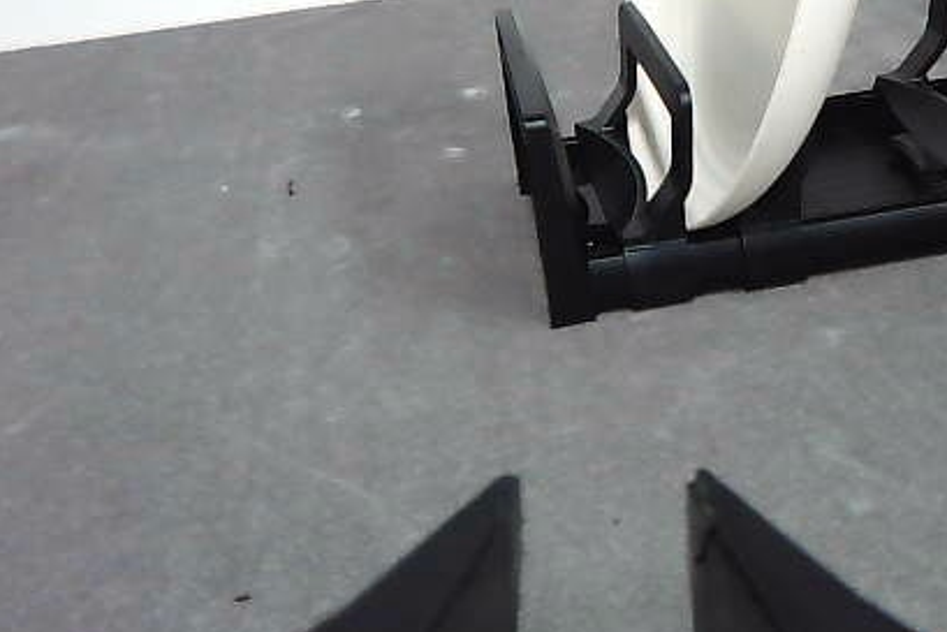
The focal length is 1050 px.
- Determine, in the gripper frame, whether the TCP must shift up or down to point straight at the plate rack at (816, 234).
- down
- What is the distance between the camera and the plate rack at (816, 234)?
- around 37.0 cm
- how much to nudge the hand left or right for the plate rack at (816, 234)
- right: 7.5 cm
